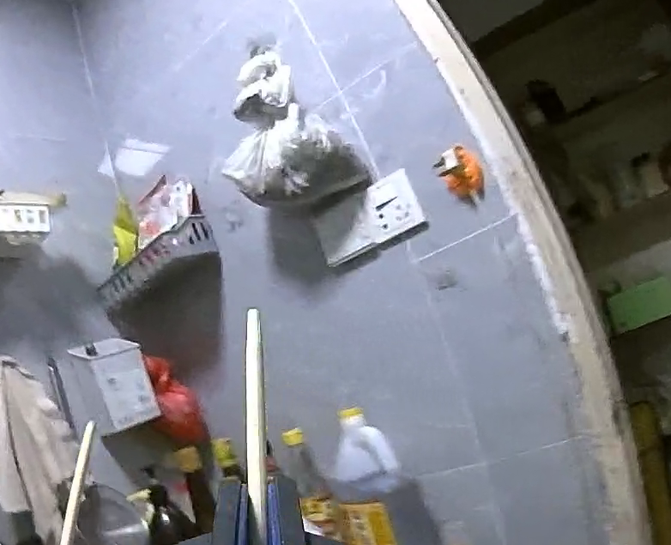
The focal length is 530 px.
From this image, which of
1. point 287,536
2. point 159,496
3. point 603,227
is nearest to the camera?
point 287,536

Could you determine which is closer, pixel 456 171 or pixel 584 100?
pixel 456 171

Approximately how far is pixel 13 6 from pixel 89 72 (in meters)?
0.31

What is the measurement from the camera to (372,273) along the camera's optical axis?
787 mm

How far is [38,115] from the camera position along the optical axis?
1.04 m

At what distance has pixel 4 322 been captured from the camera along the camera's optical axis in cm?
79.0

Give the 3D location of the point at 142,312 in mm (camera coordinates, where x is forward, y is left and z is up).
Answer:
(1047, 399, -79)

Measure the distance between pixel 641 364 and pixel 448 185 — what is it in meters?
1.35

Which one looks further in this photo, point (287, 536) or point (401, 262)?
point (401, 262)

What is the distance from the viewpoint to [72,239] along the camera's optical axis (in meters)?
0.99

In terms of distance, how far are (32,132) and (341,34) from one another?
0.71m

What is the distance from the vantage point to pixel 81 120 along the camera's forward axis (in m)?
1.14

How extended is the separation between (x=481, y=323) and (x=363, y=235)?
0.714ft

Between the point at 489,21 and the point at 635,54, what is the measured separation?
59.0 centimetres

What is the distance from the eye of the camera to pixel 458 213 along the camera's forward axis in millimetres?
719

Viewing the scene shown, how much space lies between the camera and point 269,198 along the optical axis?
30.91 inches

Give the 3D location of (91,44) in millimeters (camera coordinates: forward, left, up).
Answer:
(1231, 623, 647)

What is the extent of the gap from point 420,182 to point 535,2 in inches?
62.52

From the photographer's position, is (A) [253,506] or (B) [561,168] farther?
(B) [561,168]

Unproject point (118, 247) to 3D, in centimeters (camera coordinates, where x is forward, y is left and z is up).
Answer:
(95.1, 41.0, 5.6)

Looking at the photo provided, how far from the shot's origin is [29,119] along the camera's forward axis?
101.6cm

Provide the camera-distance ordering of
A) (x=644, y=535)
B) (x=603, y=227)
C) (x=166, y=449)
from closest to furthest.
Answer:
(x=644, y=535), (x=166, y=449), (x=603, y=227)

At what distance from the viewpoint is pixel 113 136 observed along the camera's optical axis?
114.7 cm
